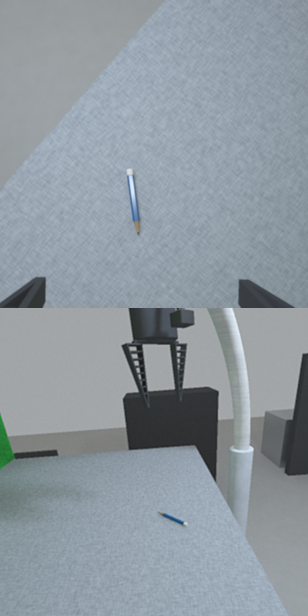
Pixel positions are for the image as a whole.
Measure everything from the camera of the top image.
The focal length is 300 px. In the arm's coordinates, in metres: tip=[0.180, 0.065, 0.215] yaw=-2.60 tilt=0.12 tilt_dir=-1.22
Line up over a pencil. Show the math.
Pencil: pixel (134, 198)
Spot straight below the gripper: (123, 216)
Gap right in the picture ≈ 0.013 m
Gap up in the picture ≈ 0.026 m
Picture right, in the arm's axes = (cos(yaw), sin(yaw)) = (cos(-2.60), sin(-2.60)) = (-0.857, -0.516)
Picture up, in the arm's axes = (-sin(yaw), cos(yaw)) = (0.516, -0.857)
Move = gap right · picture right + gap up · picture up = 0.013 · (-0.857, -0.516) + 0.026 · (0.516, -0.857) = (0.002, -0.029) m
New position = tip + move = (0.180, 0.065) + (0.002, -0.029) = (0.182, 0.036) m
Length of the move = √(0.002² + (-0.029)²) = 0.029 m
Lined up before the move (within 0.02 m)? 0.029 ≥ 0.02, so no
